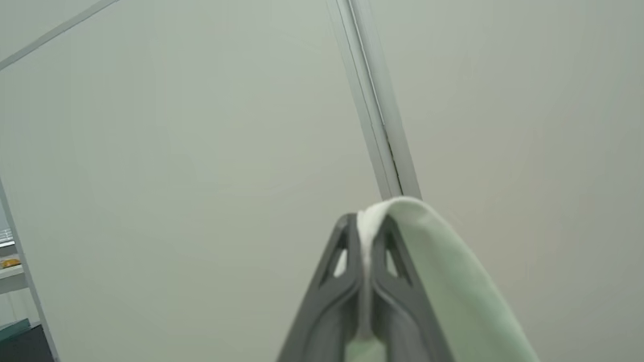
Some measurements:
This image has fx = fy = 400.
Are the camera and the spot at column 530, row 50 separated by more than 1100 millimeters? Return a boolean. false
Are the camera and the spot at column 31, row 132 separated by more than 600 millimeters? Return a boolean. true
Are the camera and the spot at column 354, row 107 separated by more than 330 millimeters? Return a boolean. true
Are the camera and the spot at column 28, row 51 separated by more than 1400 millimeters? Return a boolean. false
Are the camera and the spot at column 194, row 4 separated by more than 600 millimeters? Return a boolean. true
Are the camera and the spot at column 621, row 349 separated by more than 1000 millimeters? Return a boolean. false
